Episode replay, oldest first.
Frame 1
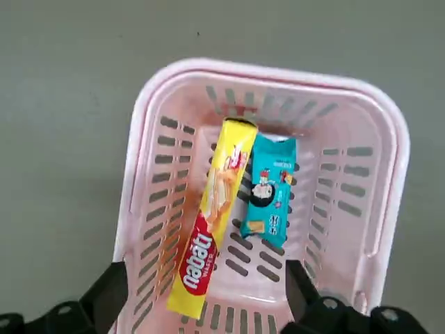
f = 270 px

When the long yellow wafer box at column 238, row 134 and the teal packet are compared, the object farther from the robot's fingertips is the teal packet.
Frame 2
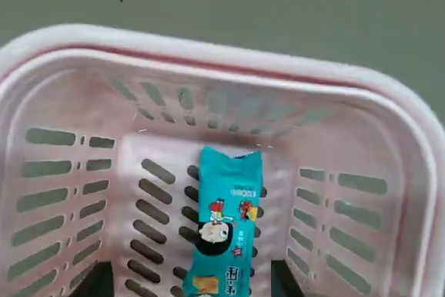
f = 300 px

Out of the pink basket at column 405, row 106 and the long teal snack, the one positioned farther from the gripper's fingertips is the pink basket.
